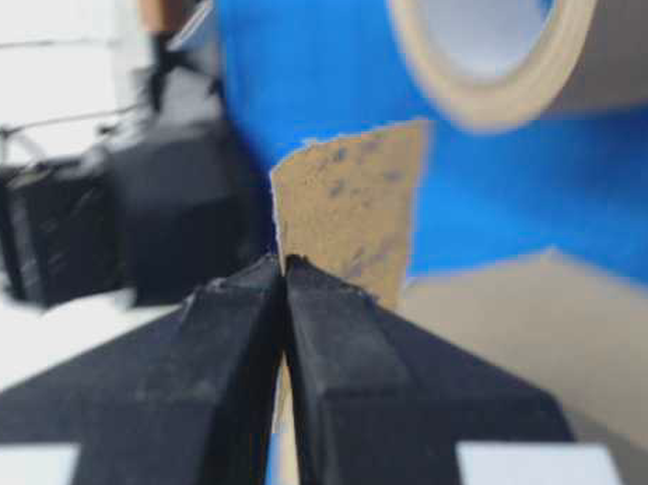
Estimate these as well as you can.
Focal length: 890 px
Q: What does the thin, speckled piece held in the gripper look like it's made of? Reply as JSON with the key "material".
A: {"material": "cardboard"}
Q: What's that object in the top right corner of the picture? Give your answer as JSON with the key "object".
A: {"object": "roll of tape"}
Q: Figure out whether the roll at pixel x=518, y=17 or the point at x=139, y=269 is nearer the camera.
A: the roll at pixel x=518, y=17
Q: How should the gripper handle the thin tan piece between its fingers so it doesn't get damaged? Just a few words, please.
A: Grip gently, without bending it
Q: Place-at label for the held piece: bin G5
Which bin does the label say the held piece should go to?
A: The label says it should go to bin G5.
